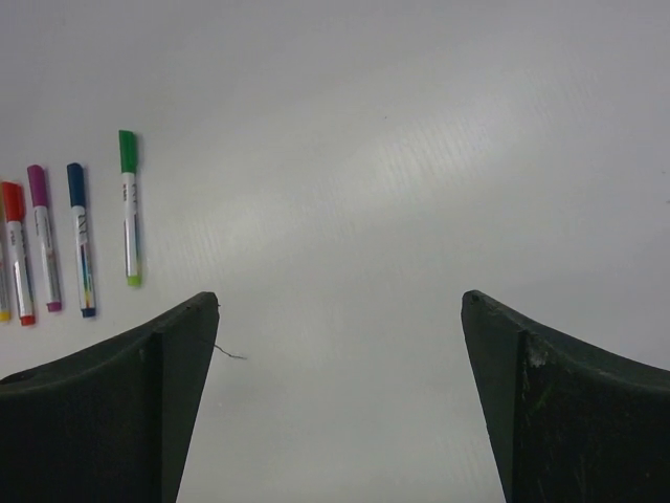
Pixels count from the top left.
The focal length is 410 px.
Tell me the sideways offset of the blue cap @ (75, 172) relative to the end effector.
Something like 24.2 cm left.
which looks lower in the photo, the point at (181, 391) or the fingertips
In the photo, the point at (181, 391) appears lower than the fingertips.
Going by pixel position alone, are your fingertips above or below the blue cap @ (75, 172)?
The fingertips appear below the blue cap @ (75, 172) in the camera image.
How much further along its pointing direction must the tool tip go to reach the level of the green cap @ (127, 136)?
Approx. 23.0 cm.
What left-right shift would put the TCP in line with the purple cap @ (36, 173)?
Roughly 28.7 cm left for the purple cap @ (36, 173).
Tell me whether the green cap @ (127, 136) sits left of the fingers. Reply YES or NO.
YES
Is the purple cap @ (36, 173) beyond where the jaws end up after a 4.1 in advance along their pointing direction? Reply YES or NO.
YES
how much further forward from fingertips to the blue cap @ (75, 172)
Approx. 21.3 cm.
